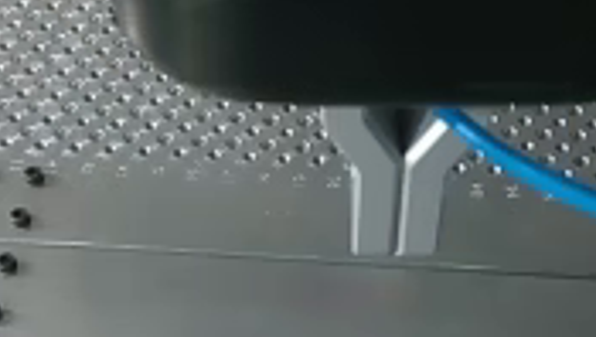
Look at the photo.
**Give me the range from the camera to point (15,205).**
Somewhere near 56.3 cm.

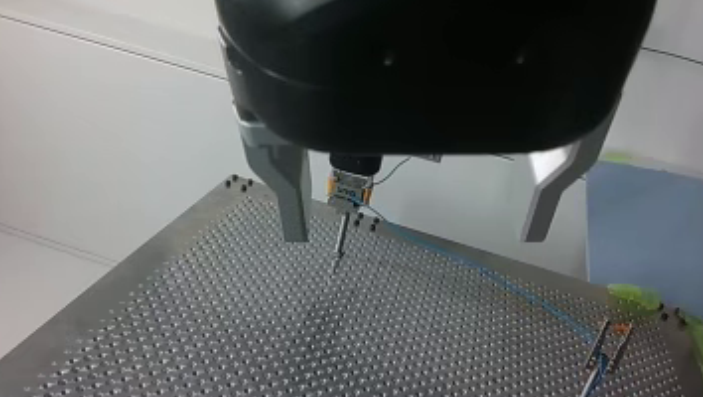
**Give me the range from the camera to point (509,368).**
Somewhere near 78.2 cm.

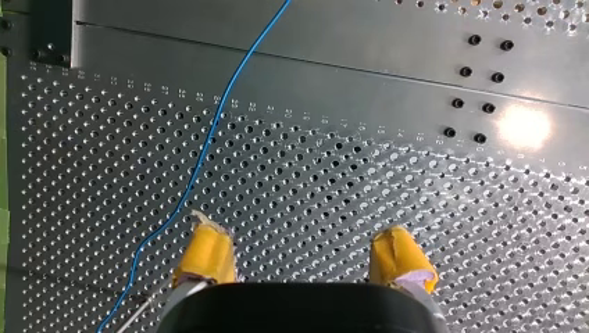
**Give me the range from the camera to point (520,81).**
Somewhere near 40.4 cm.

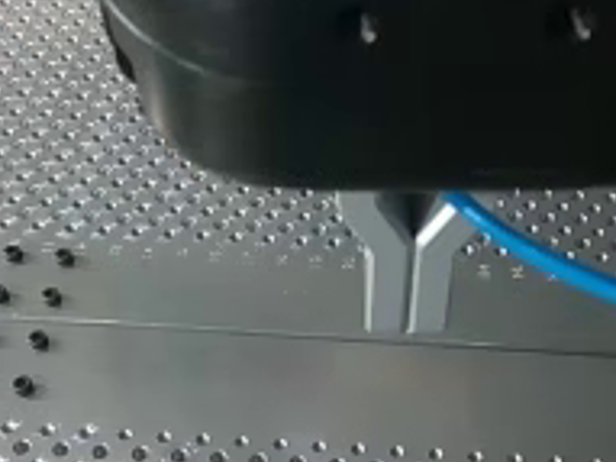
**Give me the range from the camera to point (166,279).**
Somewhere near 56.5 cm.

